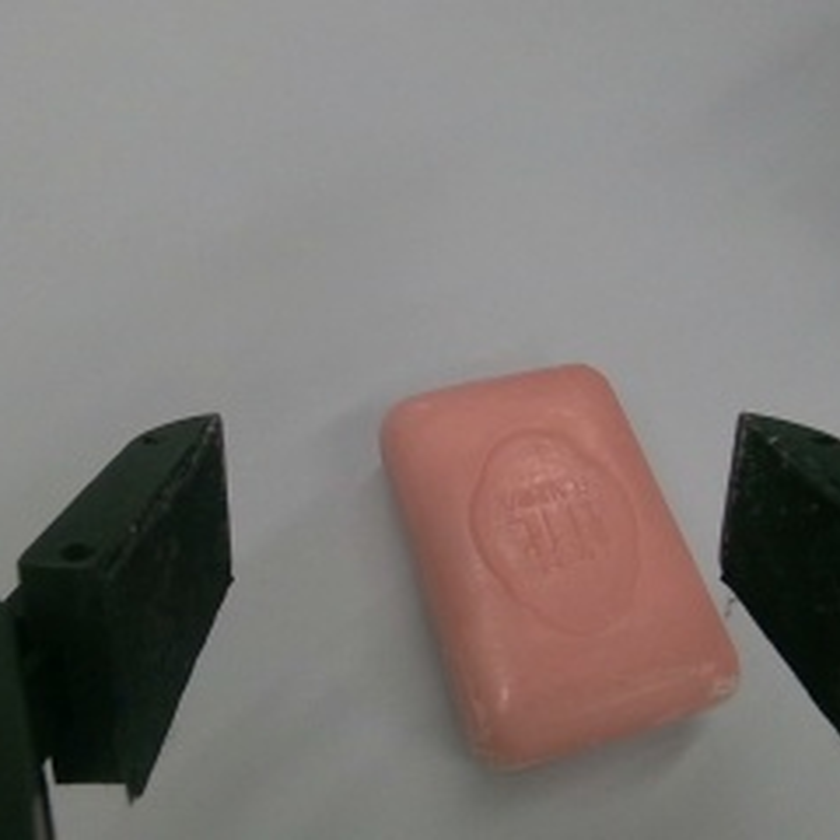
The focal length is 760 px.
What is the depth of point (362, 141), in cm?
23.8
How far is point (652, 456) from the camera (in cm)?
18.9
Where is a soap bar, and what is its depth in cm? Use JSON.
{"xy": [589, 656], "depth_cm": 13.7}
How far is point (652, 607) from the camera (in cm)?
14.2
